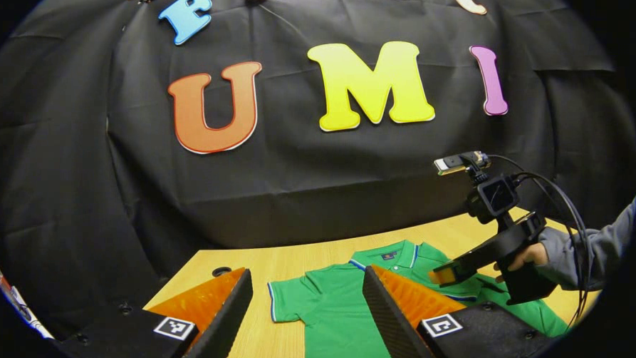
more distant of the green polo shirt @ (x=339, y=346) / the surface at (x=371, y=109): the surface at (x=371, y=109)
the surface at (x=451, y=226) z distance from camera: 0.575 meters
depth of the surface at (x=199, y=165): 0.591 meters
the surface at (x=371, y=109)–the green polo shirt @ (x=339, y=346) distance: 0.616 meters
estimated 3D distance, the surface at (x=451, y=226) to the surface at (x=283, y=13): 0.923 meters
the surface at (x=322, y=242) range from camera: 0.637 meters
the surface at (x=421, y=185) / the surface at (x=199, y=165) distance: 0.648 meters
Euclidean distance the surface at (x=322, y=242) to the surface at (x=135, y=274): 0.658 meters
